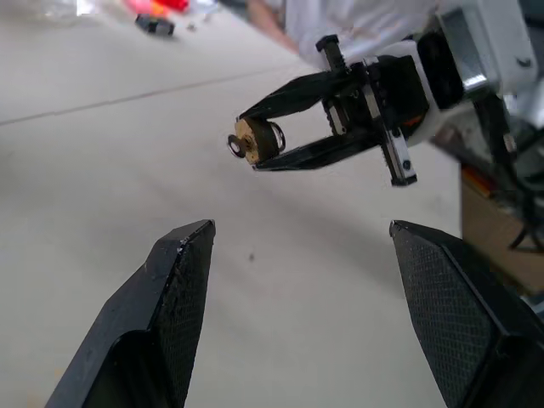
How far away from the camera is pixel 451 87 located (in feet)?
0.583

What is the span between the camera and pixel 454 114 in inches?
7.54

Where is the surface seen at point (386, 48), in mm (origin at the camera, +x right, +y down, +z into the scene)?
(65, -89, 190)

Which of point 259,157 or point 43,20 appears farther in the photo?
point 43,20

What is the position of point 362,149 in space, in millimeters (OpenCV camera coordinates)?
(52, -32, 193)

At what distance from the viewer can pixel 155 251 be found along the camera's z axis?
0.249 feet

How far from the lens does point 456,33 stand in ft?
0.468

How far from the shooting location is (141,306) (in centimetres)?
6.3

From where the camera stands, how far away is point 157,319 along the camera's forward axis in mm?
61

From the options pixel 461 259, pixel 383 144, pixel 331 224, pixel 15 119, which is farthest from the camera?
pixel 331 224

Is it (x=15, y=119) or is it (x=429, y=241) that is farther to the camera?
(x=15, y=119)

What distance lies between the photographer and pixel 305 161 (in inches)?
7.04

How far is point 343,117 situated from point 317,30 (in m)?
0.704

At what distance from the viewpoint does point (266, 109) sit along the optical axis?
169 millimetres

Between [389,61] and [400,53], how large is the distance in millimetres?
12

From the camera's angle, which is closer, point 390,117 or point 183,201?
point 390,117

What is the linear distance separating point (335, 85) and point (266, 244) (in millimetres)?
128

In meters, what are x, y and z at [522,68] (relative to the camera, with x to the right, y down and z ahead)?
(0.106, -0.058, 0.141)

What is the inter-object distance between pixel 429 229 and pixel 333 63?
13.0cm

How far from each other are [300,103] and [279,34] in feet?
2.445

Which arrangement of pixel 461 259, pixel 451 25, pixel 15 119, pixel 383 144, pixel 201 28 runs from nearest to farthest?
1. pixel 461 259
2. pixel 451 25
3. pixel 383 144
4. pixel 15 119
5. pixel 201 28

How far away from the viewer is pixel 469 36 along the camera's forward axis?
0.461 ft

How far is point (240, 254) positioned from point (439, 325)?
17.7 cm
